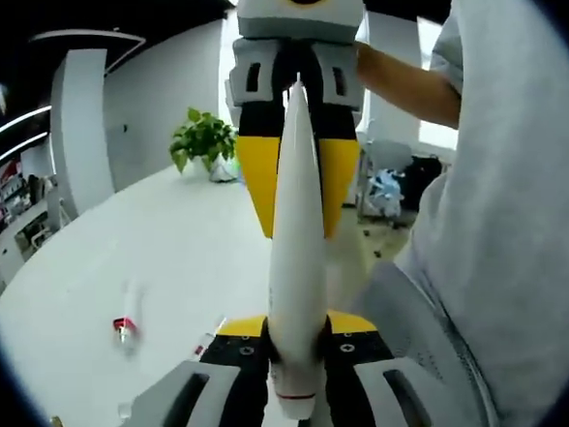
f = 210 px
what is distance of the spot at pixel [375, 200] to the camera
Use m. 1.489 meters
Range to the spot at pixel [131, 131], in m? 2.283 meters
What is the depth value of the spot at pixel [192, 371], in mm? 51 millimeters
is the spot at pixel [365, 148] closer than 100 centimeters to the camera no
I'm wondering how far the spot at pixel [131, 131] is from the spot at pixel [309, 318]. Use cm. 348.0 centimeters
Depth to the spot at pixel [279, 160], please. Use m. 0.084 meters
